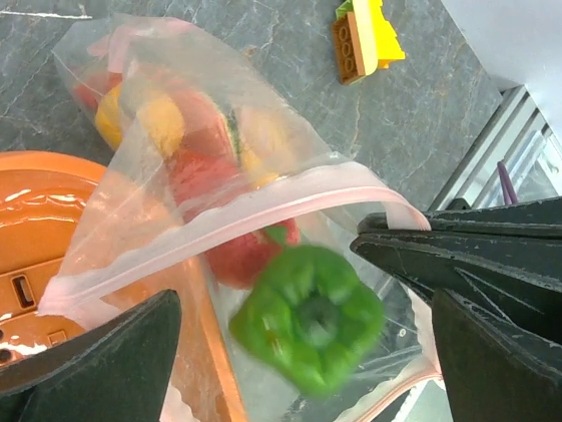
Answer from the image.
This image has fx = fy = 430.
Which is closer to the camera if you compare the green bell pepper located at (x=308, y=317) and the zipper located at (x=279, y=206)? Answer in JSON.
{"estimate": "zipper"}

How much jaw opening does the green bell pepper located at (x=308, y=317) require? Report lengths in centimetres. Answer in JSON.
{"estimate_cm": 6.7}

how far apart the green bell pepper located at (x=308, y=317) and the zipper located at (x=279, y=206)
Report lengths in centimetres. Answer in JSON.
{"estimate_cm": 9.2}

